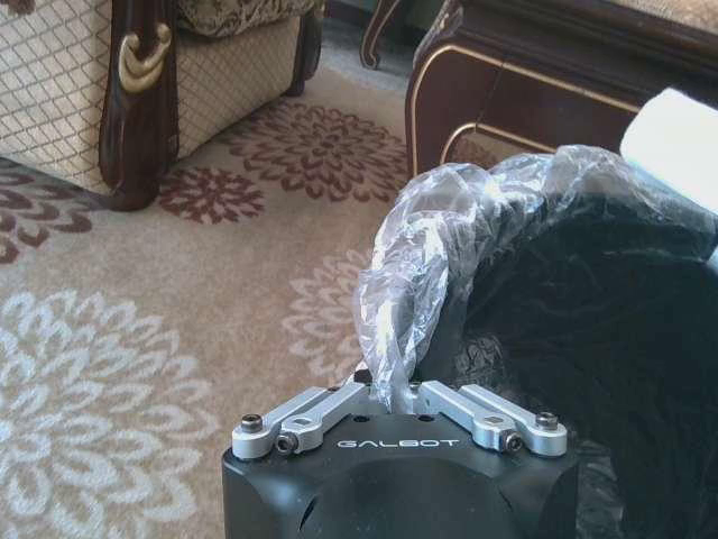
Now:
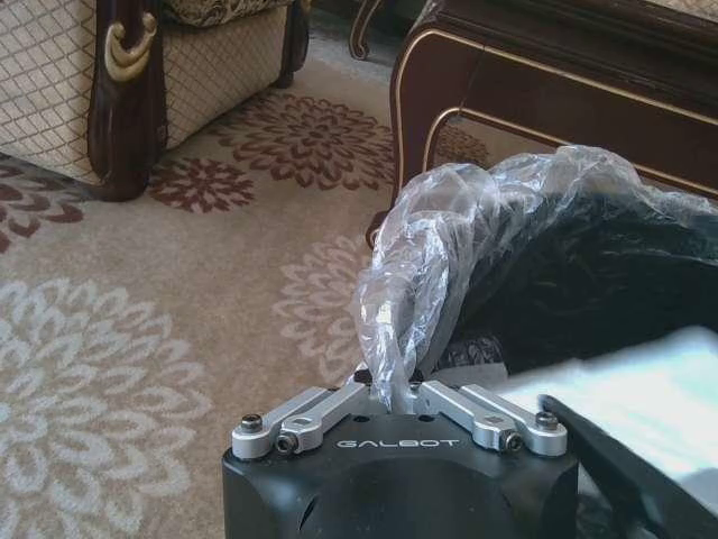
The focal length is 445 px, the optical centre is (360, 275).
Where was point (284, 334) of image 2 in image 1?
[293, 351]
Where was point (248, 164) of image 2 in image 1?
[258, 174]
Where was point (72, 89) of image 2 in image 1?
[85, 99]
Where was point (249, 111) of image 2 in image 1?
[260, 120]
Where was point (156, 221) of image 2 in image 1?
[165, 232]
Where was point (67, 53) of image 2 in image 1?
[81, 63]
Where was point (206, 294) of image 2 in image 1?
[215, 309]
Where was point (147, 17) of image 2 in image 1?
[162, 28]
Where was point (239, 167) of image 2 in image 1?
[249, 178]
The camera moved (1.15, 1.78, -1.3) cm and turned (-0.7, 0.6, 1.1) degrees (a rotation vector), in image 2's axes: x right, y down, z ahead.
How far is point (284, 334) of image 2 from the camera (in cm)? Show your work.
Same point in image 1: (293, 351)
Lens distortion: small
Without the rotation = (293, 351) rotated by (0.7, -0.6, -1.1) degrees = (290, 347)
Shift in y = 347 - 334 = 13 px
Pixels from centre = 347 - 275 = 72 px
Depth = (focal length * move down - pixels from centre * move ahead) / shift = (445 * 1.78 - 72 * (-1.3)) / 13 = (792.1 - (-93.6)) / 13 = 885.7 / 13 = 68.1 cm
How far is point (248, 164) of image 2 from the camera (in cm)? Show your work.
Same point in image 1: (258, 174)
Lens distortion: small
Without the rotation = (258, 174) rotated by (0.7, -0.6, -1.1) degrees = (251, 170)
Shift in y = 170 - 164 = 6 px, too small to triangulate
Depth ~ 104.2 cm
